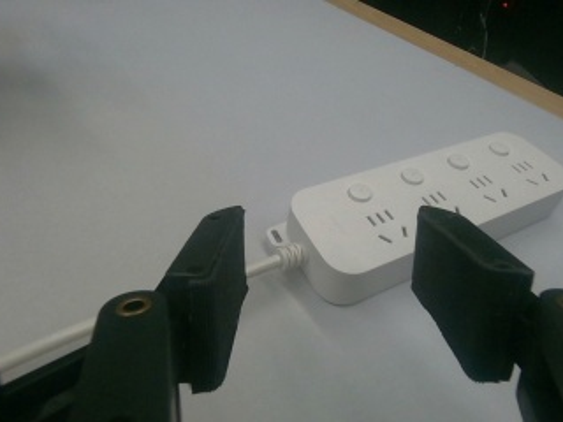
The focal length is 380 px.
When you look at this photo, can you tell me which of the two, the spot at pixel (x=484, y=171) or the spot at pixel (x=312, y=283), is positioned farther away from the camera that took it?
The spot at pixel (x=484, y=171) is more distant.

how far the spot at pixel (x=484, y=171) from the spot at pixel (x=13, y=336)
Use centimetres.
29.2 cm

Tell me the distance from the viewpoint to the spot at pixel (x=13, y=336). Use centimetres.
I'd estimate 18.8 cm.

